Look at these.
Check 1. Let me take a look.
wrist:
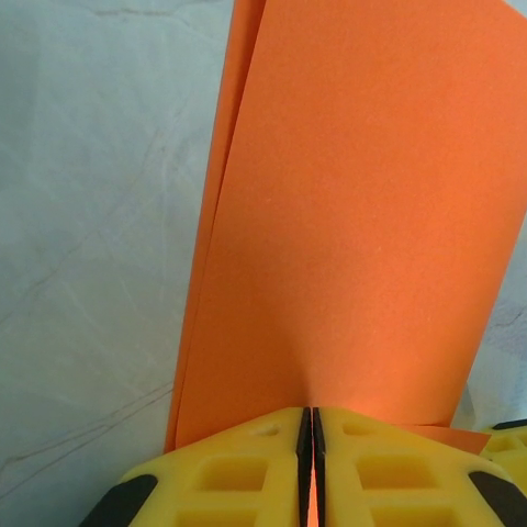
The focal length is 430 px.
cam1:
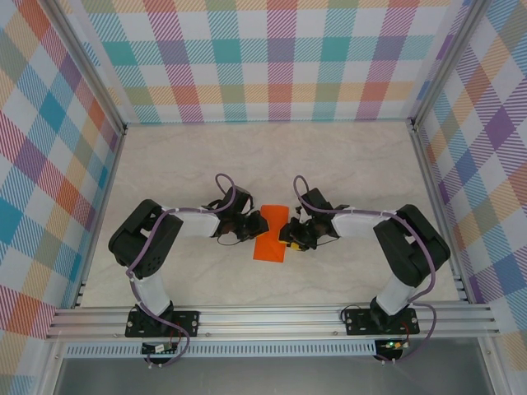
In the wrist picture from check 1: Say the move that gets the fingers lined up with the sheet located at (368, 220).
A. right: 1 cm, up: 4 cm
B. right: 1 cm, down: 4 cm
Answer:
A.
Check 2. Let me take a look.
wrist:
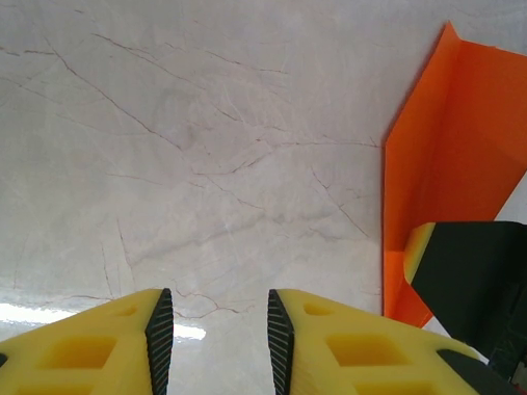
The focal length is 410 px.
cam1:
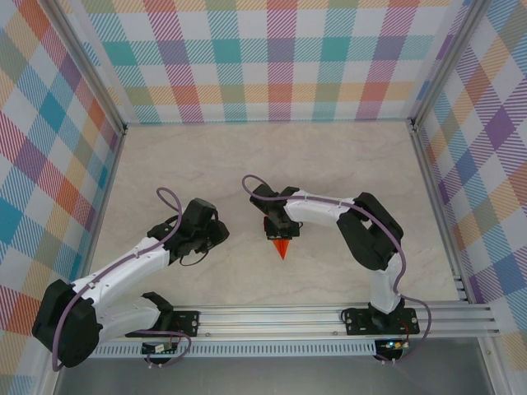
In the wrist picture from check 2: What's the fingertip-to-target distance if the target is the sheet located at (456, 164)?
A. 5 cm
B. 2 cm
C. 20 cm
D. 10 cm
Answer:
C.
